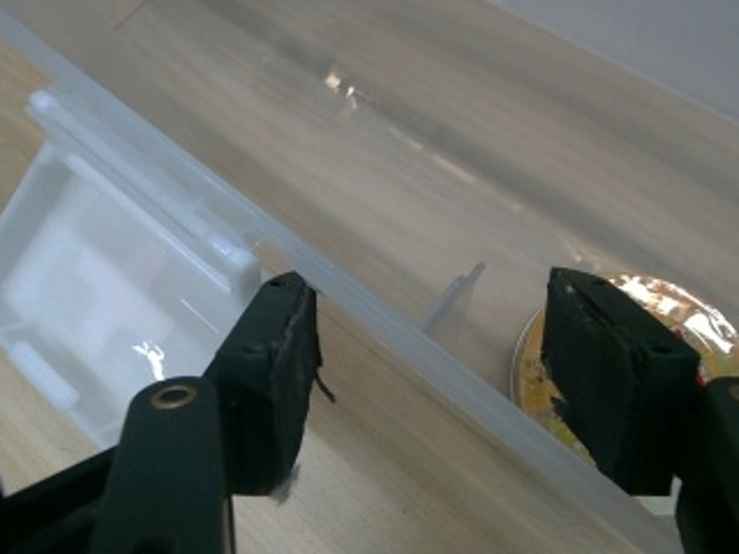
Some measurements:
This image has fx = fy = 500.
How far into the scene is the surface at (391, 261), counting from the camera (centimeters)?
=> ~18.9cm.
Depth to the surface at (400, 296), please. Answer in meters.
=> ~0.184m.
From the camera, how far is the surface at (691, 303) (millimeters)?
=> ~167mm.
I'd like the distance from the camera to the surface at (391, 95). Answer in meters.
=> ~0.212m.
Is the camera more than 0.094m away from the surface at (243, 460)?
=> No.
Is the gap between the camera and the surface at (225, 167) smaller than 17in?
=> Yes.
